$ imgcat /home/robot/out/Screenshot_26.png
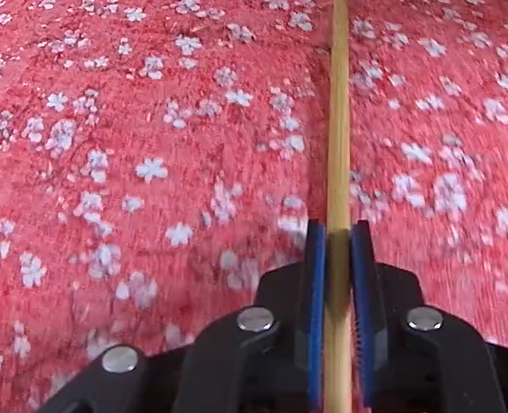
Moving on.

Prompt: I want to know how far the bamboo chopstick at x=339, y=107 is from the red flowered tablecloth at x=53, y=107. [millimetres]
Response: 119

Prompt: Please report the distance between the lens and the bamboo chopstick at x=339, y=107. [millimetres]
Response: 155

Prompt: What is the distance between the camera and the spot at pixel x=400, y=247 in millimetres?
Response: 132

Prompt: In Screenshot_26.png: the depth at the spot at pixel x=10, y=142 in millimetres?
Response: 162

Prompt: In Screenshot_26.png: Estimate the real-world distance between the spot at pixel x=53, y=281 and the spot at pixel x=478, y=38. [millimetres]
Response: 210

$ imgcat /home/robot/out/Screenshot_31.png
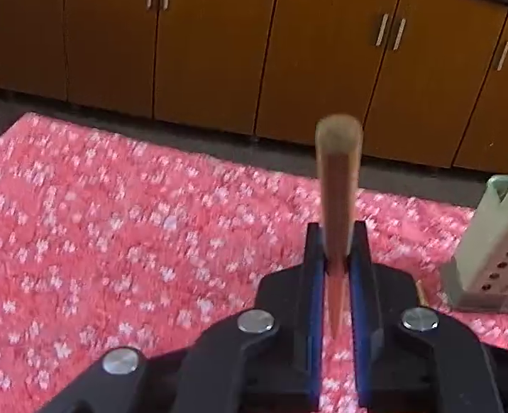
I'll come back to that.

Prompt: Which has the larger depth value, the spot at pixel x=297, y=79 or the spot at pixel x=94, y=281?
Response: spot at pixel x=297, y=79

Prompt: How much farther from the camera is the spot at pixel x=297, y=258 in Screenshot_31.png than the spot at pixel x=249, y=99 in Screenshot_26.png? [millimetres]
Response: 210

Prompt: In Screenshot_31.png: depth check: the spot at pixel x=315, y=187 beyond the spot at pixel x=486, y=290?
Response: yes

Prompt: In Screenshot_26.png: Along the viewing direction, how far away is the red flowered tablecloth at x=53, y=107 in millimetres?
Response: 170

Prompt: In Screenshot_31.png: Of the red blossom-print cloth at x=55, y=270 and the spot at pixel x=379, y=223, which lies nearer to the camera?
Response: red blossom-print cloth at x=55, y=270

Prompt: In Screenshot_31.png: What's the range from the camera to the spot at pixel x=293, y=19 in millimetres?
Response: 1291

